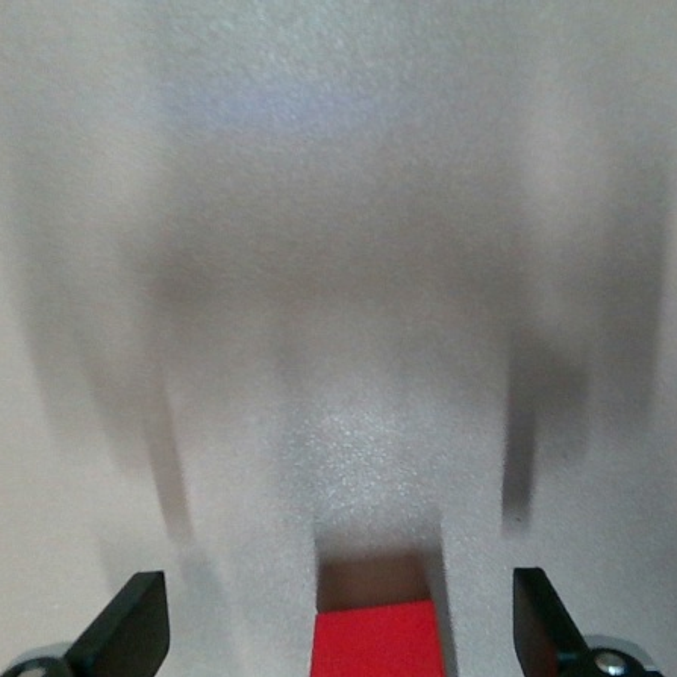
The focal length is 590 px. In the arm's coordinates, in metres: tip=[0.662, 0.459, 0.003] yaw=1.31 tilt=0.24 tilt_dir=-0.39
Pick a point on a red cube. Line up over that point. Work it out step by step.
Red cube: pixel (373, 659)
Spot straight below the gripper: (341, 568)
Error right in the picture ≈ 0.009 m
Error up in the picture ≈ -0.010 m
Picture right, in the arm's axes = (cos(yaw), sin(yaw)) = (cos(1.31), sin(1.31)) = (0.258, 0.966)
Picture up, in the arm's axes = (-sin(yaw), cos(yaw)) = (-0.966, 0.258)
Move = error right × picture right + error up × picture up = 0.009 × (0.258, 0.966) + (-0.010) × (-0.966, 0.258) = (0.012, 0.006) m
New position = tip + move = (0.662, 0.459) + (0.012, 0.006) = (0.674, 0.465) m
Distance to move = √(0.012² + 0.006²) = 0.013 m
Lined up before moving (within 0.02 m)? 0.013 < 0.02, so yes
